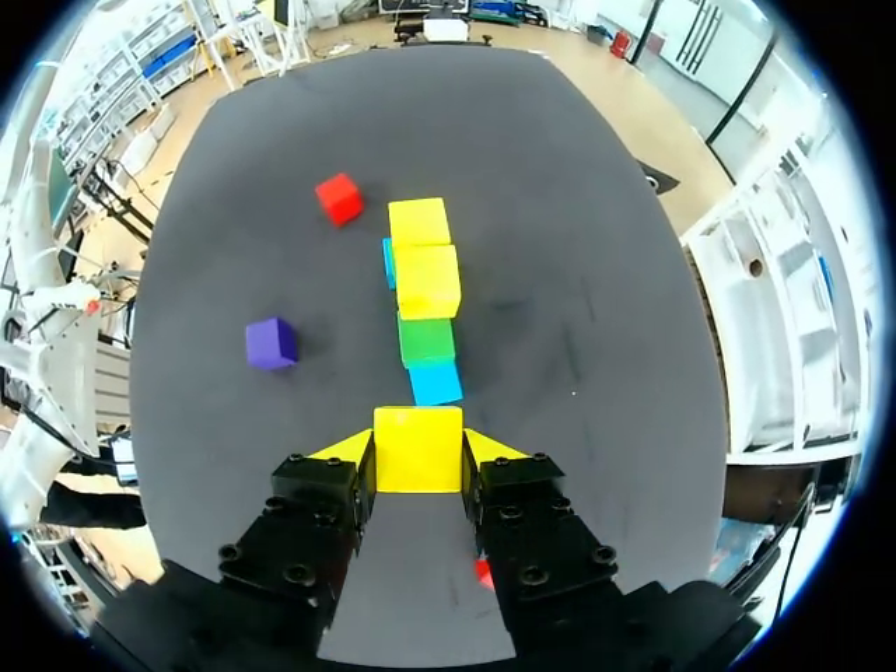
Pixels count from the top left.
Would pushing the yellow cube near x=427, y=276 away from the purple cube near x=272, y=349 send it rightward in this image? -> yes
When the purple cube near x=272, y=349 is dragged toward the photo's centre, which side of it leads, right or left? -> right
Someone says the red cube near x=340, y=196 is nearer to the camera than the yellow cube near x=427, y=276. Are they right? -> no
